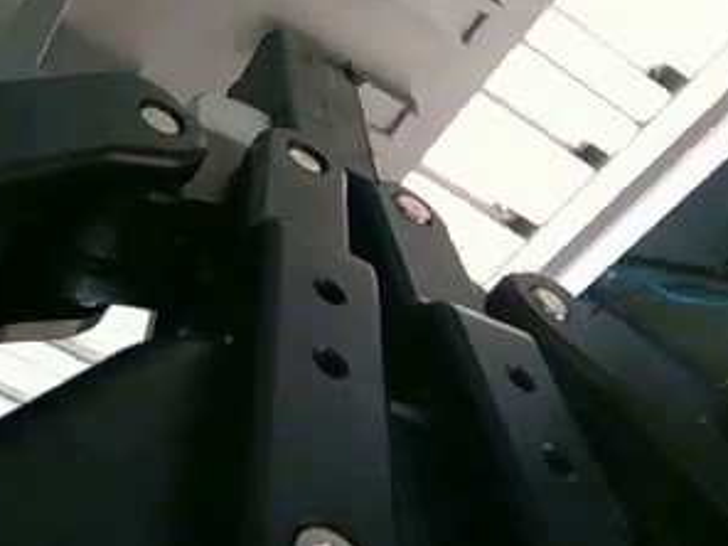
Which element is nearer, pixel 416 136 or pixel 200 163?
pixel 200 163

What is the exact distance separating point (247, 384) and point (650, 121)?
32.4 cm

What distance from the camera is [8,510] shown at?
0.222 feet

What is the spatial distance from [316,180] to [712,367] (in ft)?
4.954

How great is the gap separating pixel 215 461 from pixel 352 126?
79 millimetres

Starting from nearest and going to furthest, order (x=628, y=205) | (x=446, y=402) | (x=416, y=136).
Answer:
(x=446, y=402) → (x=416, y=136) → (x=628, y=205)

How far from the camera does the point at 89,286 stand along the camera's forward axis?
11.0cm

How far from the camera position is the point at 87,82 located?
0.369ft

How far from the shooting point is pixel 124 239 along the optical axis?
11.0 centimetres

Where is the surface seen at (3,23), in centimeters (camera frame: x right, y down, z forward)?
(-12.4, -8.5, 31.7)

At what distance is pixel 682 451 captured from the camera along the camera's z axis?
11.3 cm

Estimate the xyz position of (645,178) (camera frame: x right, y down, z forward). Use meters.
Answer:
(0.108, -0.038, 0.393)

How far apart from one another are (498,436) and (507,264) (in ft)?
1.065

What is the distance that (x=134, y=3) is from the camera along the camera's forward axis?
318mm

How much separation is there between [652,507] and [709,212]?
4.428ft

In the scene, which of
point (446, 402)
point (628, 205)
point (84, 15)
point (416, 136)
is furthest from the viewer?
point (628, 205)

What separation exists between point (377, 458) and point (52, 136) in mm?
49

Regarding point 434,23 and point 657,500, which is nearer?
point 657,500

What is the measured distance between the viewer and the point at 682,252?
1418 millimetres

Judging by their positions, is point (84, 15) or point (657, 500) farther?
point (84, 15)

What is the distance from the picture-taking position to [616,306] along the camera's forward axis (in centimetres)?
144.2

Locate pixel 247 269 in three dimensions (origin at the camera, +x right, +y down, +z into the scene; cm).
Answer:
(-1.2, 0.0, 10.0)

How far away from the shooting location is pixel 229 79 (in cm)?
33.9
